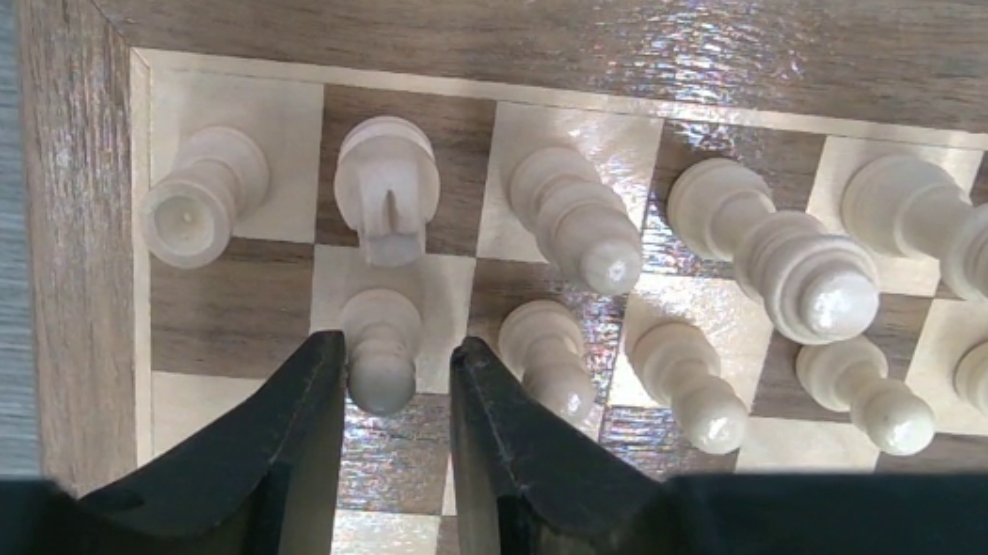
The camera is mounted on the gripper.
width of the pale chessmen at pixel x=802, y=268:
1.4cm
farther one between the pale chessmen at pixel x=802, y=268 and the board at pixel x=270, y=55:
the board
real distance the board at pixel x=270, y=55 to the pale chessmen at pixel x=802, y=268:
9.1cm
